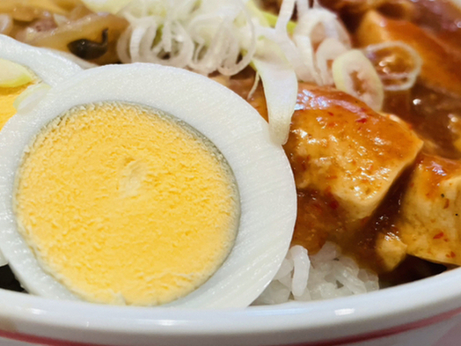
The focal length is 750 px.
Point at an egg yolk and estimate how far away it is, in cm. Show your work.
Location: (126, 204)
Edge pixels: (20, 167), (233, 241)
Apparent size = sqrt((233 - 20)^2 + (241 - 167)^2) = 225 px
Actual size ≈ 3.2 cm
Depth = focal length * actual size / apparent size = 750 * 3.2 / 225 = 10.7 cm
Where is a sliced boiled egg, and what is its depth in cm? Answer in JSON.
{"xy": [142, 193], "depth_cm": 10.6}
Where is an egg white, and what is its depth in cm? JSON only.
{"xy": [202, 116], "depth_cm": 11.5}
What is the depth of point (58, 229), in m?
0.103
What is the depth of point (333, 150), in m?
0.118
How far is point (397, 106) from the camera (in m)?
0.146
